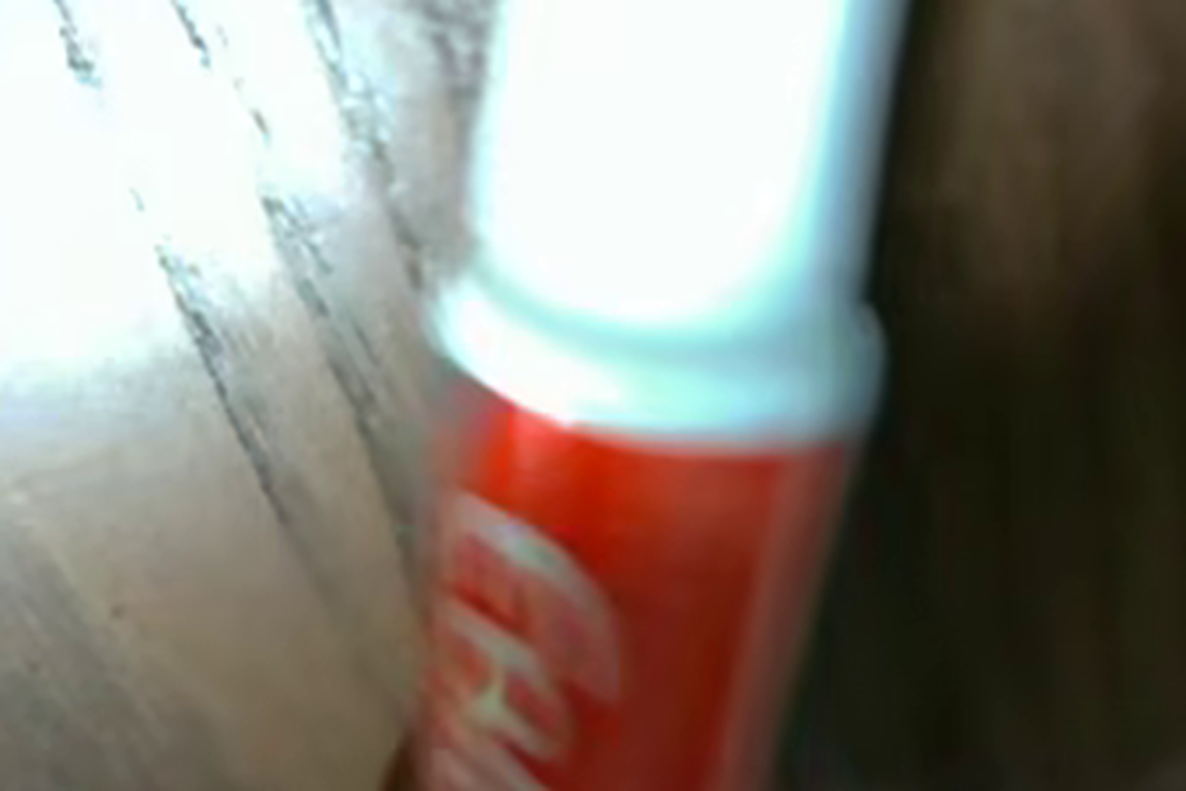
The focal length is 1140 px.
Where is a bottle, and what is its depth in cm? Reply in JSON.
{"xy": [655, 327], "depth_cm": 5.9}
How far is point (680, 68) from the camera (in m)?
0.054
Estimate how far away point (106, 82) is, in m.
0.066
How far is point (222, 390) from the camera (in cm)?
7.6
